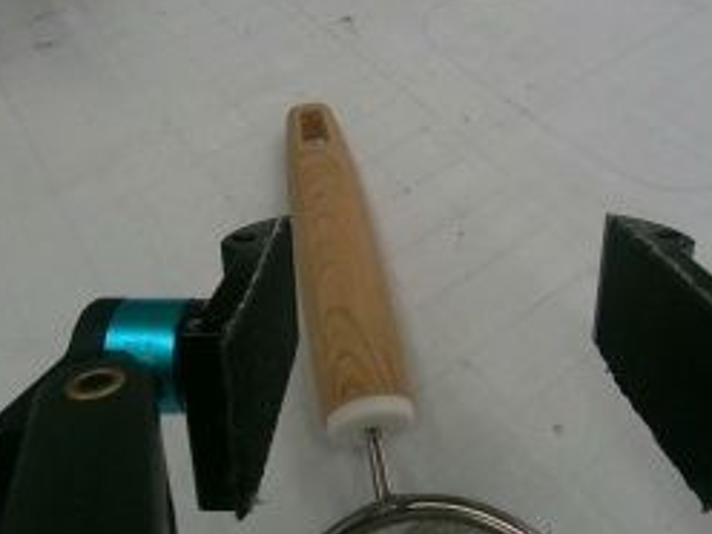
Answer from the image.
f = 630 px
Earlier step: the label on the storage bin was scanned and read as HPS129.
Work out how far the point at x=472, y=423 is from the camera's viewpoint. 154 millimeters.
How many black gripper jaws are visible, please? Two black gripper jaws are visible.
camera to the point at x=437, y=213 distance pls 195 millimeters.
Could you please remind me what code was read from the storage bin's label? The code read from the storage bin's label was HPS129.
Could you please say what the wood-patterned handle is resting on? It is resting on a whitish surface marked with faint lines.
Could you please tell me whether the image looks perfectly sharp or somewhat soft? The image looks somewhat soft and slightly grainy.
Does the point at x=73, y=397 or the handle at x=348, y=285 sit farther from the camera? The handle at x=348, y=285.
